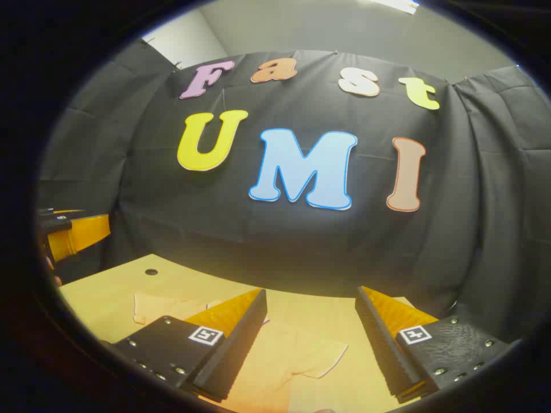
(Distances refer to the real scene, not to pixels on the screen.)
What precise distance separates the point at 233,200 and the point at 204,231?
18.1 cm

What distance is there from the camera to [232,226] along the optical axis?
2.134 ft

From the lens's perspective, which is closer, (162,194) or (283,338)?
(283,338)

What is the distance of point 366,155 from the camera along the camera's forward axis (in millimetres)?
568

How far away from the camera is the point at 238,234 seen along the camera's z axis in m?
0.645

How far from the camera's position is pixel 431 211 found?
19.94 inches

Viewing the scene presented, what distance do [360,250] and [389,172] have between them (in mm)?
338

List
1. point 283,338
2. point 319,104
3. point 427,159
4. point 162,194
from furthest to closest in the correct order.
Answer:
1. point 162,194
2. point 319,104
3. point 427,159
4. point 283,338

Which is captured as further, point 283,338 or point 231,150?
point 231,150

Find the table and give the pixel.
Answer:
(116, 292)

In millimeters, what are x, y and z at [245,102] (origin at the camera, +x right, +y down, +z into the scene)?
(-158, -522, 698)

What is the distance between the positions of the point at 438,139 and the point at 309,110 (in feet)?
1.880

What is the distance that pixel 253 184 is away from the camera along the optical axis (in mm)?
649

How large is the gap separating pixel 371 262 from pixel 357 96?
772mm

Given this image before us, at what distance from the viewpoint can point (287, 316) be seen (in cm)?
44.8

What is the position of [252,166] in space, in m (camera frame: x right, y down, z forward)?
(-0.088, -0.164, 0.655)

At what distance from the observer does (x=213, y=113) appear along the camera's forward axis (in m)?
0.719

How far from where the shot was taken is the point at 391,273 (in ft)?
1.785
